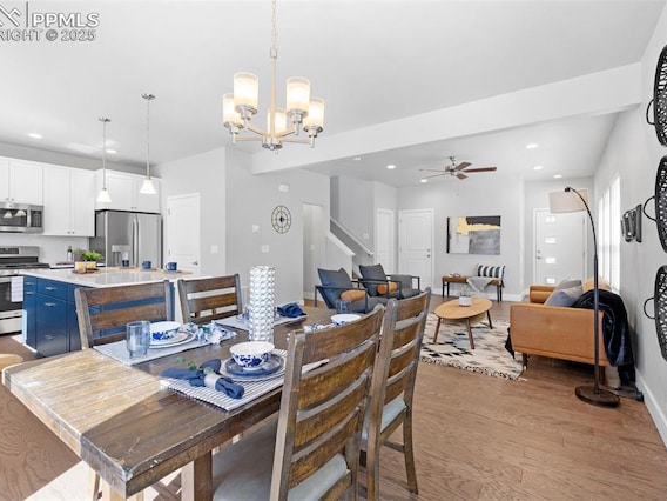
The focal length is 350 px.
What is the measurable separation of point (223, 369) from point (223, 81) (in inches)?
111

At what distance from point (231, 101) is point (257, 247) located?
374cm

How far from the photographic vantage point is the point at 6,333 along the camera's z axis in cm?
446

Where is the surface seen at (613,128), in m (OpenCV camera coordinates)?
(3.40, -1.48, 4.31)

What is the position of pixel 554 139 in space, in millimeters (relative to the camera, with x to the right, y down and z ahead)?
(3031, -1522, 4851)

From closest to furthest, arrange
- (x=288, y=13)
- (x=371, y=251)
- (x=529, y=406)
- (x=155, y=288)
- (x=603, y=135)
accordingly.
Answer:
(x=155, y=288) < (x=288, y=13) < (x=529, y=406) < (x=603, y=135) < (x=371, y=251)

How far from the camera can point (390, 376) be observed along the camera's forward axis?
148 cm

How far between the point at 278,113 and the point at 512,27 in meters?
1.71

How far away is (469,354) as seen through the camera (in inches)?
150

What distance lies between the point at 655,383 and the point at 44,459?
391 centimetres

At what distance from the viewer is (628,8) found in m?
2.26

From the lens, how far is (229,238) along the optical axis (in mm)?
5250

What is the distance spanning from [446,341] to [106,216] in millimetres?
5228

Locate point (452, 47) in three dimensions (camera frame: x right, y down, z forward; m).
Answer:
(0.90, -1.53, 2.65)

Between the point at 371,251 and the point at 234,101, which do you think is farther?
the point at 371,251

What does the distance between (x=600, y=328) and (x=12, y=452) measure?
168 inches

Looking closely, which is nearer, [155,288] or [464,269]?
[155,288]

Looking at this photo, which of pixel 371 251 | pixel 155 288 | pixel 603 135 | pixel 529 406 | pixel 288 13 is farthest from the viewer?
pixel 371 251

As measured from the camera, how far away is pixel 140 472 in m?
0.74

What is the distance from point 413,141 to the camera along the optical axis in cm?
401

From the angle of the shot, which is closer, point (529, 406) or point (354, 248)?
point (529, 406)

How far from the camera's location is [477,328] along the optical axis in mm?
4974

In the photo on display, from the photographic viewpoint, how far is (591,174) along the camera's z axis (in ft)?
23.3
